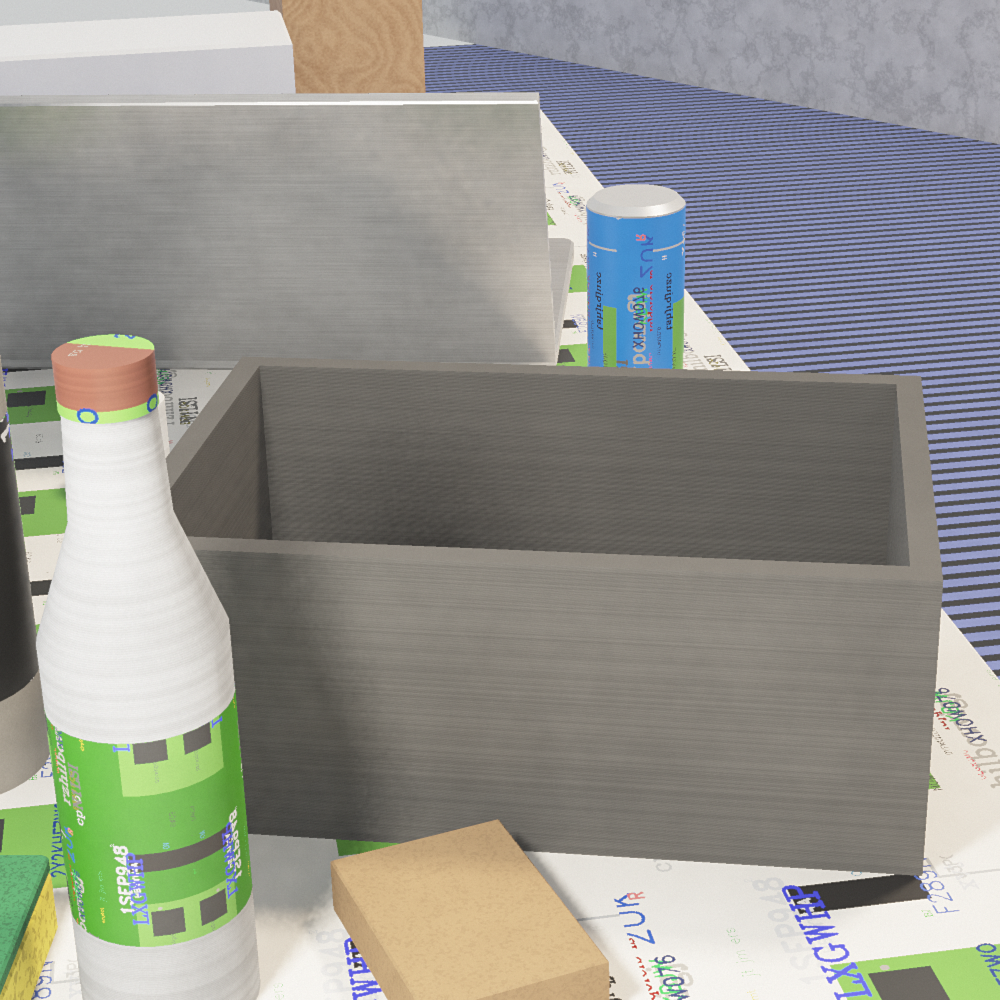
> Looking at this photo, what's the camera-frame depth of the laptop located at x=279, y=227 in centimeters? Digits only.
115
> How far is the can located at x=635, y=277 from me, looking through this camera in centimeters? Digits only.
110
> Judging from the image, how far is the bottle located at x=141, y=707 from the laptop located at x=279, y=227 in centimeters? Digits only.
57
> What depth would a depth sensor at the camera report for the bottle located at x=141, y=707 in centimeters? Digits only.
63
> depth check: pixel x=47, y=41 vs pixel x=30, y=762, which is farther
pixel x=47, y=41
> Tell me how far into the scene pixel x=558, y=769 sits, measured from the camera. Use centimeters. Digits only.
76
